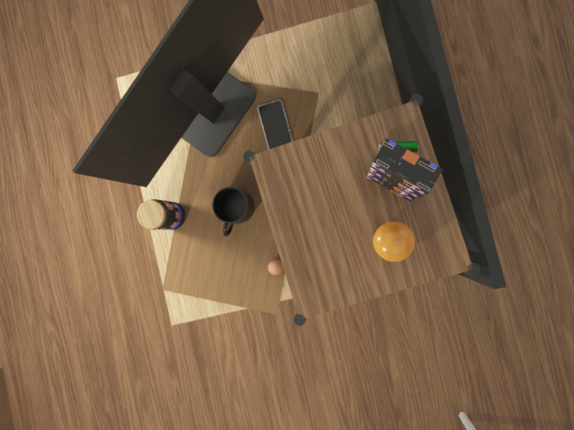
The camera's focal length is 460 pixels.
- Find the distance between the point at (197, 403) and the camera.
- 1.96m.
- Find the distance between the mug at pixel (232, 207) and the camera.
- 1.26m.
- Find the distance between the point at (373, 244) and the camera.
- 0.82m.
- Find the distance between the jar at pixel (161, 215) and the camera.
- 1.13m.
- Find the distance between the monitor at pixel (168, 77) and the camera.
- 0.97m.
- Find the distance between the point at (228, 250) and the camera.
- 1.26m.
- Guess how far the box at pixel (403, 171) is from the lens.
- 0.63m.
